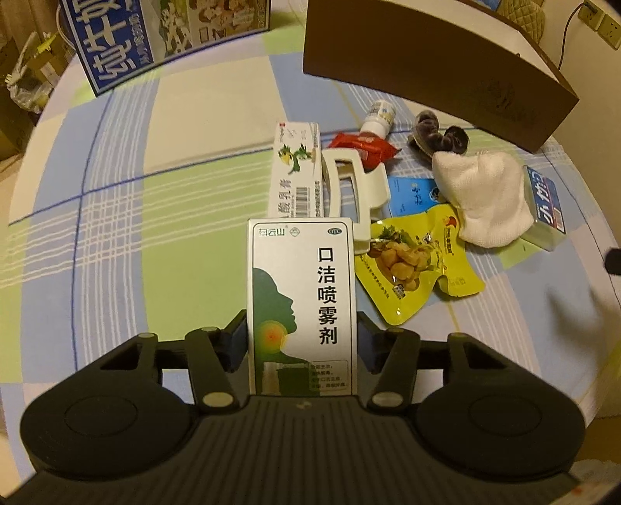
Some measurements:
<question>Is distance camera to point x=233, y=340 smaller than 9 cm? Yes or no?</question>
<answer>no</answer>
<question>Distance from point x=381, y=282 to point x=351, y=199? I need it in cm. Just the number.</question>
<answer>8.1</answer>
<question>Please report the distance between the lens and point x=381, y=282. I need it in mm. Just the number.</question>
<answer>188</answer>
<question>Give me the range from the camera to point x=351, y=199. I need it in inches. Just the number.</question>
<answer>9.3</answer>
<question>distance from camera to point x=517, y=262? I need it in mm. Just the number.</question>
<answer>221</answer>
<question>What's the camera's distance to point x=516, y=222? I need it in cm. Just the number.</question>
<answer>19.9</answer>
